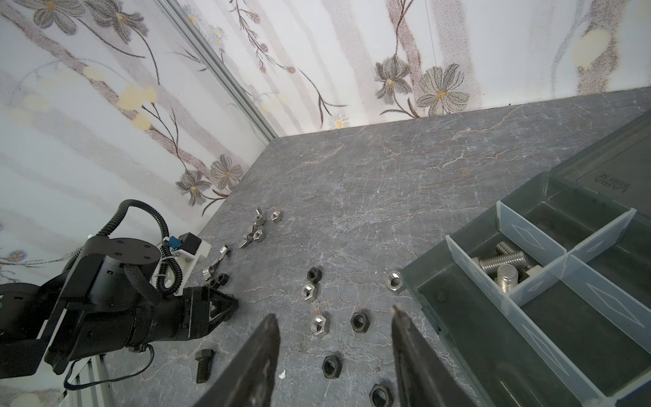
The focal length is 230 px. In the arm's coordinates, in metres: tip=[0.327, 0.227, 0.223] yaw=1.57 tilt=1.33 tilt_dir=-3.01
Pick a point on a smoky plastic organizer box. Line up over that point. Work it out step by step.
Smoky plastic organizer box: pixel (468, 327)
Where the gripper would land: (438, 402)
Offset right in the picture ≈ 0.049 m
Offset up in the picture ≈ 0.053 m
Picture right, in the arm's axes = (cos(yaw), sin(yaw)) = (cos(1.57), sin(1.57)) = (0.001, 1.000)
Picture up, in the arm's axes = (-sin(yaw), cos(yaw)) = (-1.000, 0.001)
Move = offset right × picture right + offset up × picture up = 0.049 × (0.001, 1.000) + 0.053 × (-1.000, 0.001) = (-0.053, 0.049) m
Goal = tip + move = (0.327, 0.227) + (-0.053, 0.049) = (0.274, 0.276) m
Distance to move = √((-0.053)² + 0.049²) = 0.072 m
Lined up already (within 0.02 m)? 0.072 ≥ 0.02, so no
